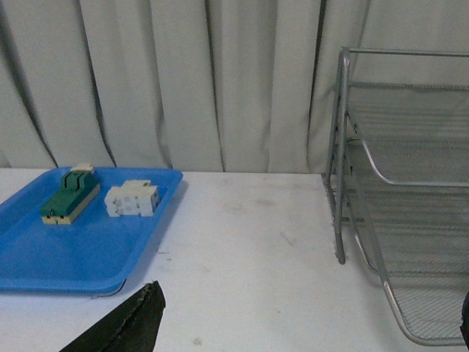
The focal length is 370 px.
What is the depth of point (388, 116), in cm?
66.6
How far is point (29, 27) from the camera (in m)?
0.591
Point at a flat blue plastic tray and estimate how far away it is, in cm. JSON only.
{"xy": [71, 232], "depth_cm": 56.9}
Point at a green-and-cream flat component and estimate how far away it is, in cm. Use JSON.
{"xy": [68, 193], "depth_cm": 64.0}
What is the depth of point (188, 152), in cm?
70.9
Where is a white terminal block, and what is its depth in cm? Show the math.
Pixel: (132, 199)
Edge pixels: (104, 199), (158, 197)
Size in the image = sqrt((158 - 104)**2 + (199 - 197)**2) = 54 px
Physical size ~ 8.5 cm
Depth = focal length * physical size / size in the image = 370 * 8.5 / 54 = 58.2 cm
